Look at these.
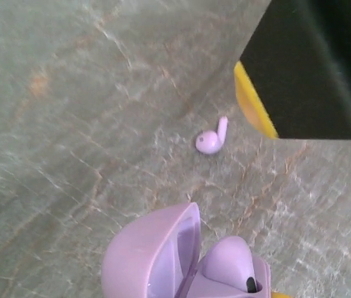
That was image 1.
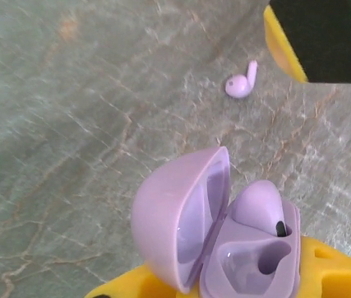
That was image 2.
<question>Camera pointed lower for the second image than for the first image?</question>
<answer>Yes</answer>
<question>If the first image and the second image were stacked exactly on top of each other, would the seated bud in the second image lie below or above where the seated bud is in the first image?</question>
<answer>Above</answer>
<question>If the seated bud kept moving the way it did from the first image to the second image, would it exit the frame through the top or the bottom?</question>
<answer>The top</answer>
